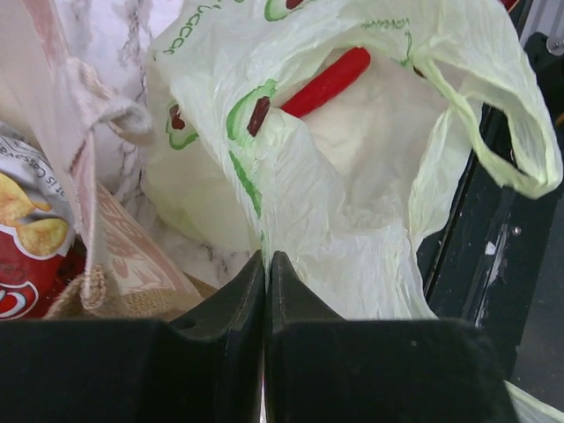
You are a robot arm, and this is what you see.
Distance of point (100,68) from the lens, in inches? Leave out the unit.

14

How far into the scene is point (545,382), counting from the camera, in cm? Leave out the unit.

40

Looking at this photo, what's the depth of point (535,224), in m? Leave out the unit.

0.43

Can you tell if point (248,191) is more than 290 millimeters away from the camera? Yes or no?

No

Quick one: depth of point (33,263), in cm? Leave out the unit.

24

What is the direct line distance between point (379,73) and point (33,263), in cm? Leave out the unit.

40

